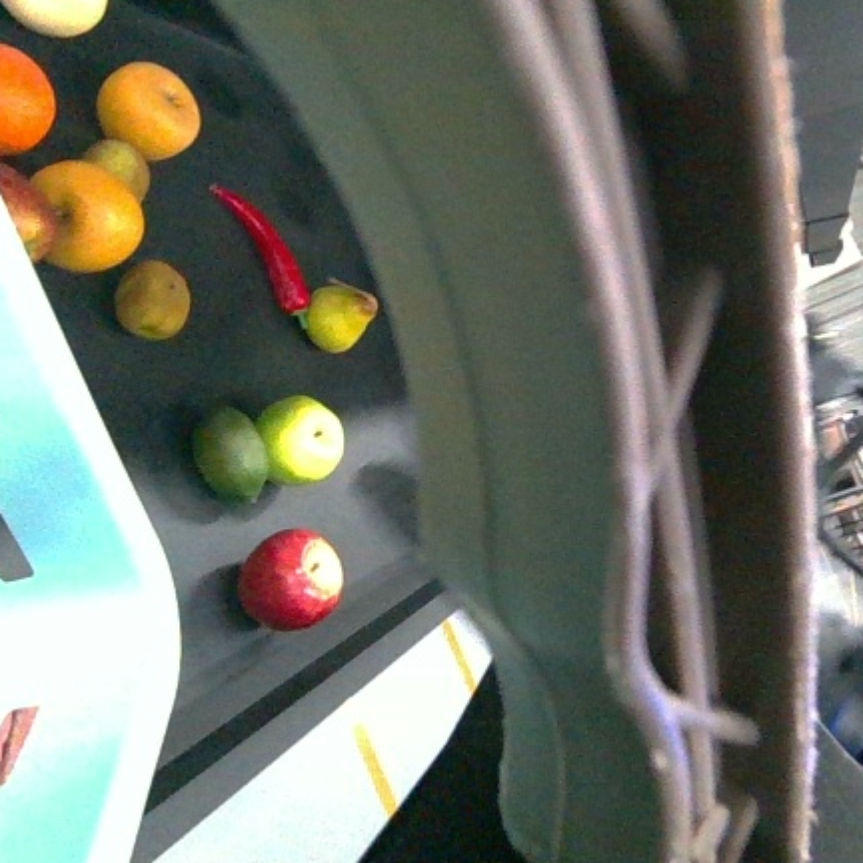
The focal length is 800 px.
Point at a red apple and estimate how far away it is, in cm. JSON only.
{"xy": [292, 574], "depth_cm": 60.0}
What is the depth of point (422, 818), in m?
0.062
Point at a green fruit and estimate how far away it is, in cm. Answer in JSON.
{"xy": [230, 454], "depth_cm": 61.5}
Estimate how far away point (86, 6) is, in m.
0.642
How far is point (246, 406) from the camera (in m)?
0.702
